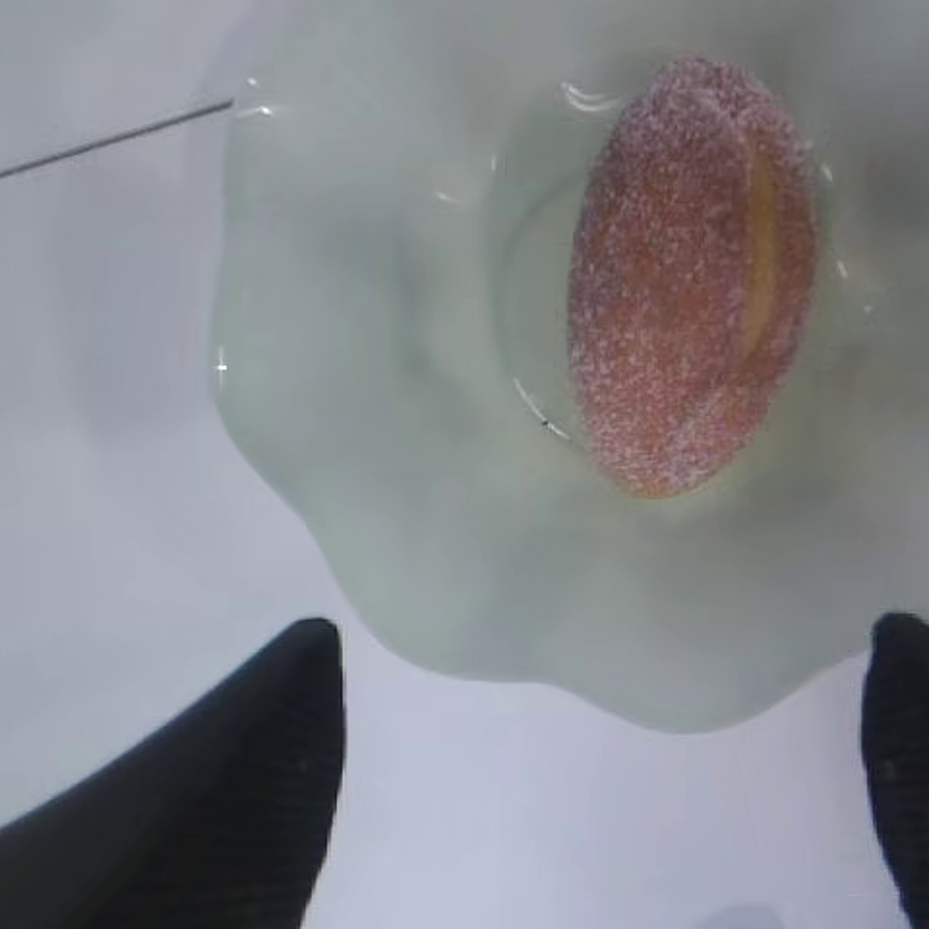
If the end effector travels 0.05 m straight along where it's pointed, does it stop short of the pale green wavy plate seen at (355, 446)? Yes
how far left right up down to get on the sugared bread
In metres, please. 0.022 m right, then 0.029 m up
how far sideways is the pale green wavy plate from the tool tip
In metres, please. 0.063 m left
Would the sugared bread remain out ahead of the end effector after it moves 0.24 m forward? No
